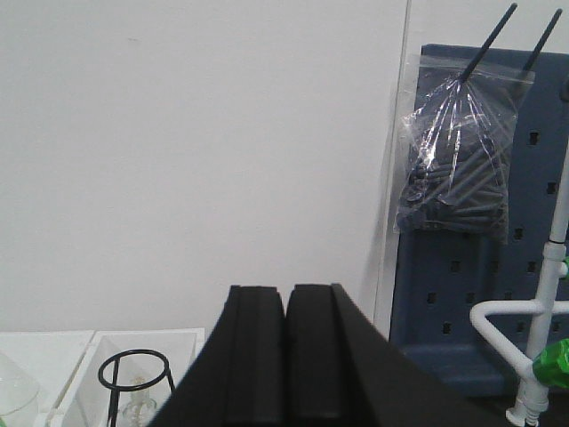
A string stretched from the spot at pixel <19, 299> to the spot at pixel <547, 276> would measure 78.2 cm.
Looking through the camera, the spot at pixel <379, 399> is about 6.8 cm away.
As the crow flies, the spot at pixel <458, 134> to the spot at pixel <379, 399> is 65.3 cm.
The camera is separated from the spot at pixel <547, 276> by 61.4 cm.
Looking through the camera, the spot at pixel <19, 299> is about 69.1 cm away.
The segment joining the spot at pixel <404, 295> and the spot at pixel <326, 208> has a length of 20.0 cm.
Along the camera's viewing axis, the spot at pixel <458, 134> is 66.0 cm out.
